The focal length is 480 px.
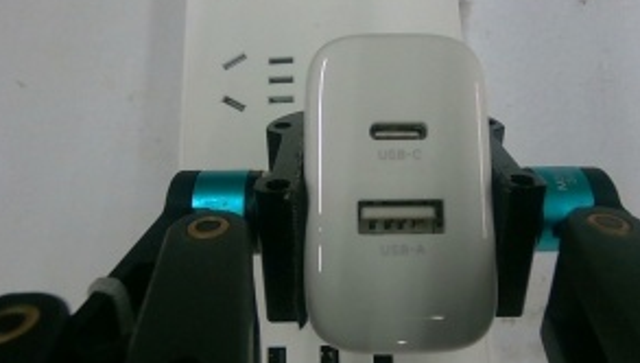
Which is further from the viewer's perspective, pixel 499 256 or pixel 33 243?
pixel 33 243

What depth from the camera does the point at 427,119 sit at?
9.0cm

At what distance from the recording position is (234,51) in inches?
5.83

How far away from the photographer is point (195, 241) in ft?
0.240

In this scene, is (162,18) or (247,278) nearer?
(247,278)

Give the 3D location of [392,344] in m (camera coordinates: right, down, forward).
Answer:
(0.013, 0.029, 0.084)

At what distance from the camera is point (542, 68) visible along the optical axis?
0.558 feet

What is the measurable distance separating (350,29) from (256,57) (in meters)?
0.030

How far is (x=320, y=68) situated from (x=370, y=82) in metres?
0.010

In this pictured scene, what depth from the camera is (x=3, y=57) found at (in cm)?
18.8

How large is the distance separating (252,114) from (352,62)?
5.6 cm

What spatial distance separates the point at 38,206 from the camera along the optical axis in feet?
0.568

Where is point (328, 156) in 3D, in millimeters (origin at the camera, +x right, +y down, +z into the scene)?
(2, -5, 90)

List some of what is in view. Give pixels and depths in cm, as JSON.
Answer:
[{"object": "white USB charger", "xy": [398, 186], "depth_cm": 8.7}]

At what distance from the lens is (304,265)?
0.088 metres

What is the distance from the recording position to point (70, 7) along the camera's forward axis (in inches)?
7.50

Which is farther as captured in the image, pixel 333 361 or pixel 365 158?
pixel 333 361

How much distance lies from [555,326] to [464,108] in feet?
0.137
